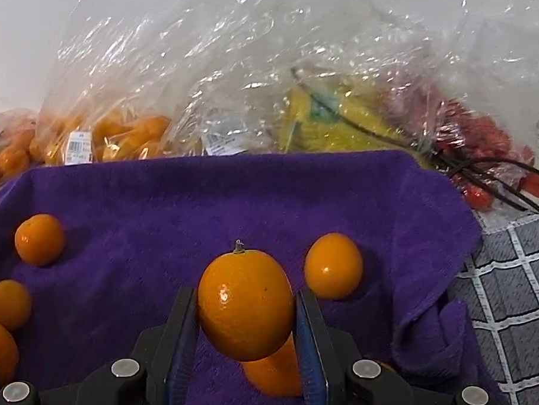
- I want to know how far the larger orange at (x=244, y=296) is from the camera. Answer in centimeters. Just the number.
= 10.4
- I want to know how far the small orange at (x=332, y=262) is from the camera. Answer in centimeters. Just the number.
= 18.5
- What does the larger orange at (x=244, y=296) measure across in centimeters? Just the number.
= 3.1
